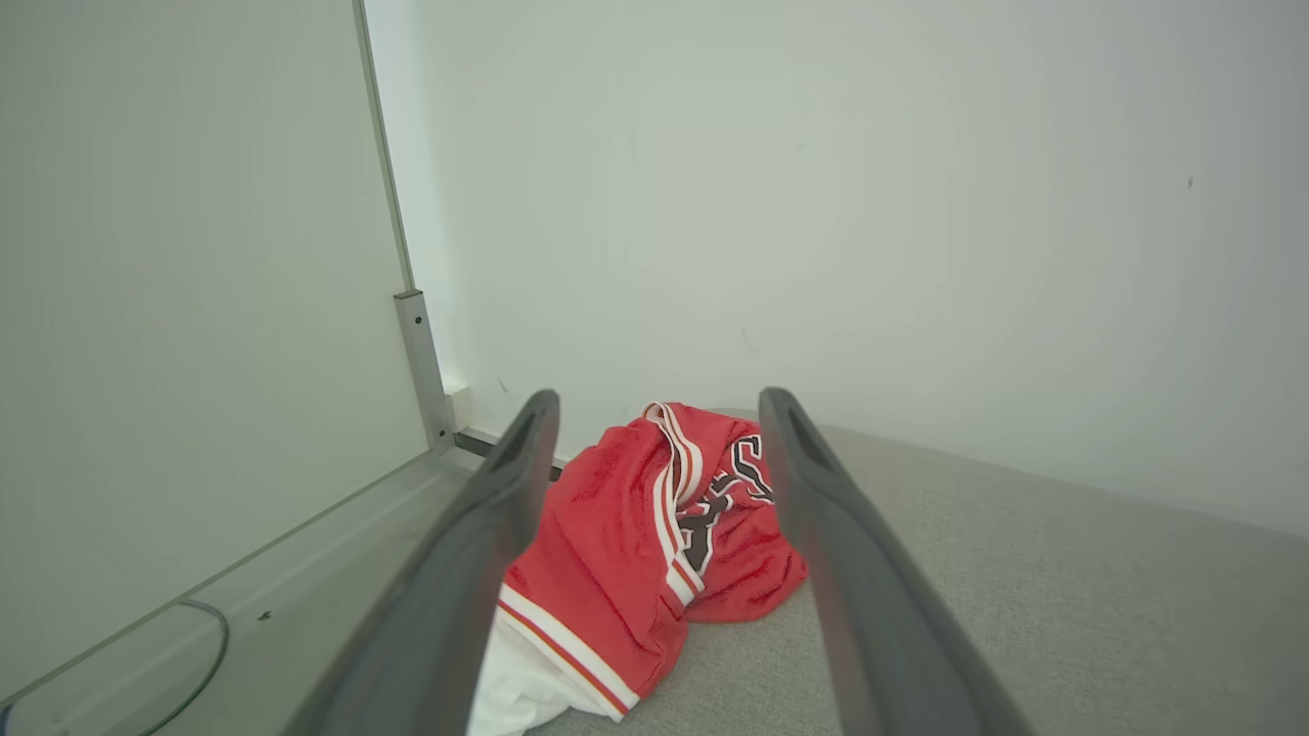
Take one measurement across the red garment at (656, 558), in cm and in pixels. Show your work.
Real size ~ 13.3 cm
Opposite edges: (581, 453), (701, 620)
Size in pixels = sqrt((701 - 581)**2 + (620 - 453)**2) = 206 px
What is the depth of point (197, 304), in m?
0.57
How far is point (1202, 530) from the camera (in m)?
0.35
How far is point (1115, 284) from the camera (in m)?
0.46
